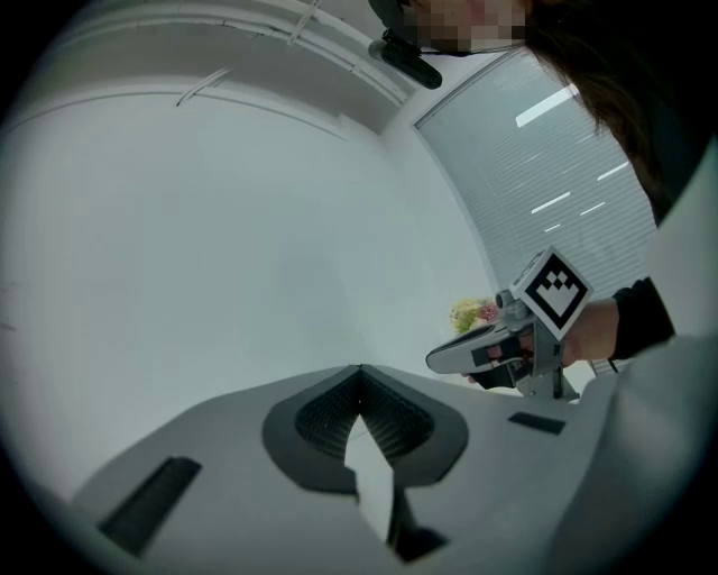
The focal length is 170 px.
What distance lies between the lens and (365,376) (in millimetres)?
91

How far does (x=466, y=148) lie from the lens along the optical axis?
2.253ft

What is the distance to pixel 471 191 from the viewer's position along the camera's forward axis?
2.293 feet

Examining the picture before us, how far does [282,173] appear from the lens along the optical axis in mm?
499

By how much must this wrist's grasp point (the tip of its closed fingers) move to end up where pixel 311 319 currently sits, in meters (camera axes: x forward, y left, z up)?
(0.320, 0.132, -0.035)

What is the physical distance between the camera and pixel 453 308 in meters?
0.577

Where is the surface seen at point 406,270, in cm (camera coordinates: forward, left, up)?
(74.5, -21.6, 7.1)

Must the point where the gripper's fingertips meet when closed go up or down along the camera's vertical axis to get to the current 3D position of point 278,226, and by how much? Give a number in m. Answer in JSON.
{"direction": "up", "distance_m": 0.225}

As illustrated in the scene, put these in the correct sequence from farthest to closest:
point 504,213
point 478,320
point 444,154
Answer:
point 444,154
point 504,213
point 478,320

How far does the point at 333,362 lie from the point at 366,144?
4.202 ft

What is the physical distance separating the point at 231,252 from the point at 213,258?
0.150 ft

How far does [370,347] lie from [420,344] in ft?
0.864

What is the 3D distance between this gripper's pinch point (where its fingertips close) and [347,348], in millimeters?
379

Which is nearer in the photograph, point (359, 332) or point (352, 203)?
point (359, 332)

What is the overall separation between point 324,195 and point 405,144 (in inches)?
35.69

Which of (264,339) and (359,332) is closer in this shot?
(264,339)

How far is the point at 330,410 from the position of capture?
69 millimetres

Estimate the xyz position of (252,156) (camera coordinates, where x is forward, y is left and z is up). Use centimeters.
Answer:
(44.4, 36.4, 44.6)

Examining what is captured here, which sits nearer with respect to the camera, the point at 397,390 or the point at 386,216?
the point at 397,390

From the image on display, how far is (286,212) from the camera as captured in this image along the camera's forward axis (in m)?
0.473

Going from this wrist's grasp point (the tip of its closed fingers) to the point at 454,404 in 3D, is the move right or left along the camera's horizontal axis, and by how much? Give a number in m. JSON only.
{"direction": "right", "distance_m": 0.031}

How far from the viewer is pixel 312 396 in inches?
2.44

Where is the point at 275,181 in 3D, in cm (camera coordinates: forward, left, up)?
(47.6, 27.5, 34.6)

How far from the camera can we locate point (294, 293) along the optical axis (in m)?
0.422

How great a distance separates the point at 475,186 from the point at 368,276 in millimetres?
728

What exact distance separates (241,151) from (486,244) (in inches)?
41.61

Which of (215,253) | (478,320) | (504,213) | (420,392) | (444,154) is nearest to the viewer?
(420,392)
